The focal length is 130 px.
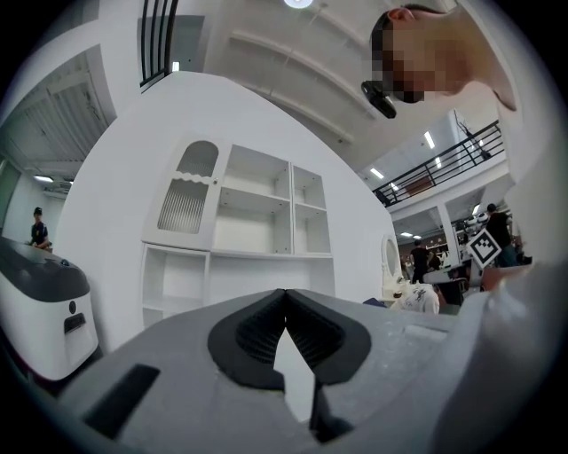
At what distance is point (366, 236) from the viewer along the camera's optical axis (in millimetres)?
1490

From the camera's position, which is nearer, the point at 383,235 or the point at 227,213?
the point at 227,213

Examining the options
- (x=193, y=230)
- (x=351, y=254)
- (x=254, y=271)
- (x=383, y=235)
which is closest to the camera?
(x=193, y=230)

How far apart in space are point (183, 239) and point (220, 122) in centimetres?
117.3

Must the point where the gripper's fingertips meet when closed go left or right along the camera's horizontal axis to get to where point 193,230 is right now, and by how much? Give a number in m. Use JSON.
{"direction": "left", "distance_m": 0.390}

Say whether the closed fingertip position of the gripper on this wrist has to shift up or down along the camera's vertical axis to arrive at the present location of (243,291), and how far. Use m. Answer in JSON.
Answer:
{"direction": "down", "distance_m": 0.350}

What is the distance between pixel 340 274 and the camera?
1103 mm

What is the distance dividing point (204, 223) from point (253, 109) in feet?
5.17

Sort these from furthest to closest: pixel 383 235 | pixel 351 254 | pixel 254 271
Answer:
pixel 383 235
pixel 351 254
pixel 254 271

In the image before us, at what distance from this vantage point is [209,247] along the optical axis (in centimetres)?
51.2

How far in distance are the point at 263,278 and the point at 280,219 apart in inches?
15.83

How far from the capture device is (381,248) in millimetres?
1612

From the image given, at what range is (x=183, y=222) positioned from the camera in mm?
493

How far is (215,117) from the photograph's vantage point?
99.7 cm

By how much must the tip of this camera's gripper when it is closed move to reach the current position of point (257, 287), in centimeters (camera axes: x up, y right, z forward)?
(-34.3, -17.4, 68.0)

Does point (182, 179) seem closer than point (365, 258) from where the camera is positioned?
Yes

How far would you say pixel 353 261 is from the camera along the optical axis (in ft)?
4.07

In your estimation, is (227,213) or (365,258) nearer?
(227,213)

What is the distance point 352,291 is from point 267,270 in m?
0.88

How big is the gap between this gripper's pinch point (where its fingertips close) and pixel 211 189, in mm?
627

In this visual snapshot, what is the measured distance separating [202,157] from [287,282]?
3.044 feet

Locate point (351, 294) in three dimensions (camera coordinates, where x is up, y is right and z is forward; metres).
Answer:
(-0.657, 0.628, 1.098)

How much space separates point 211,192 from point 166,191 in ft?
0.70

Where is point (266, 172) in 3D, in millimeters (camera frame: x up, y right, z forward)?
(405, -134, 982)

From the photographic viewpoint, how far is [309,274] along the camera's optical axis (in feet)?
3.20

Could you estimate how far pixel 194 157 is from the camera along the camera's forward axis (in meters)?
0.59

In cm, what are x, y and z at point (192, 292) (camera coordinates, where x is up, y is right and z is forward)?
(-37.5, -51.2, 61.3)
